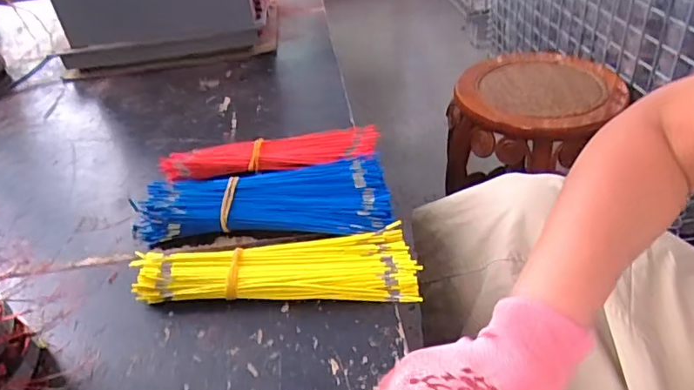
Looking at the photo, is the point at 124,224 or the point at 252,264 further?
the point at 124,224

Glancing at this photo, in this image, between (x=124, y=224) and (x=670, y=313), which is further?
(x=124, y=224)

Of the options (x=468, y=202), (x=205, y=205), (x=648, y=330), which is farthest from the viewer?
(x=468, y=202)

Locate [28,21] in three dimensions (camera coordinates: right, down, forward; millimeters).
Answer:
(-605, -330, 972)

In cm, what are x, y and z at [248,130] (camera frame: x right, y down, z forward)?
(-12.7, -8.4, 66.8)

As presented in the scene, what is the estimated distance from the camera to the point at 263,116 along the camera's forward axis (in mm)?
679

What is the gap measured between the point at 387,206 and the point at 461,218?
109 millimetres

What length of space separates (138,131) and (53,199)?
15.0cm

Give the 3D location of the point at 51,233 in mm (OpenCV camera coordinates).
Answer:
(-309, 40, 539)

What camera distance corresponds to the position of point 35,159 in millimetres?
664

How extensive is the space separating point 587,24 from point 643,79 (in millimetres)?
211

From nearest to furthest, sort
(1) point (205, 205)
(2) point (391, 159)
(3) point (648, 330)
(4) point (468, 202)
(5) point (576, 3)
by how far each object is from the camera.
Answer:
(3) point (648, 330), (1) point (205, 205), (4) point (468, 202), (5) point (576, 3), (2) point (391, 159)

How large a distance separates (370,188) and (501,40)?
125.5cm

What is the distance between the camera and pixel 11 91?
0.83m

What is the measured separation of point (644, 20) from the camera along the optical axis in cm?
95.2

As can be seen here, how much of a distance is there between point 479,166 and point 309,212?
89.3 centimetres

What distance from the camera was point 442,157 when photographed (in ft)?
4.92

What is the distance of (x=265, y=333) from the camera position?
419 millimetres

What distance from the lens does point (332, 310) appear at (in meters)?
0.43

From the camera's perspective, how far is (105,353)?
1.378ft

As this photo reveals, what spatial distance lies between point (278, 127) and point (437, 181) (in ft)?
2.85

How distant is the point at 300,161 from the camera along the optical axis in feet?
1.90

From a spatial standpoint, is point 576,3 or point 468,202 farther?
point 576,3
